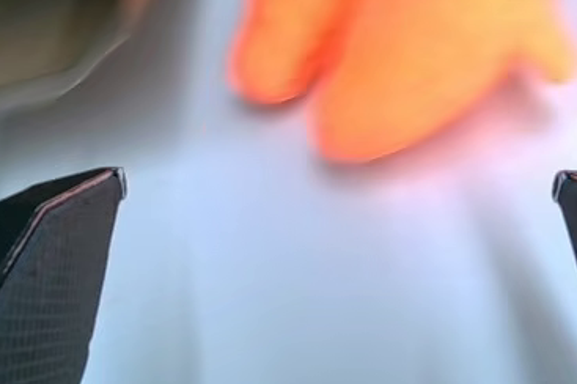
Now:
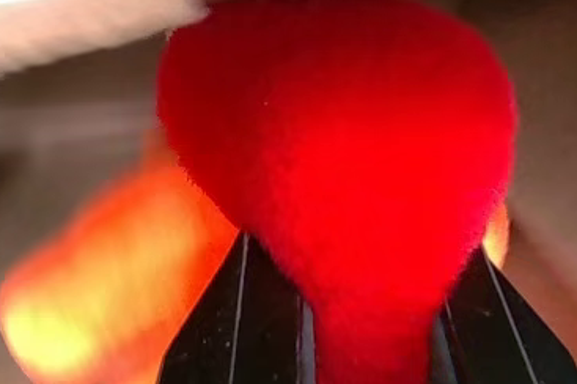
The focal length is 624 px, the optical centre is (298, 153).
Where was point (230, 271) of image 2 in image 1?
on the gripper
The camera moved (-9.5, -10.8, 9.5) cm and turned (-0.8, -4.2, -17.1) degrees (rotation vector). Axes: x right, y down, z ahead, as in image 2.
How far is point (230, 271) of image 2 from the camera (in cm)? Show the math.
Same point in image 1: it moves with the camera, so can't triangulate
Depth ~ 7.1 cm
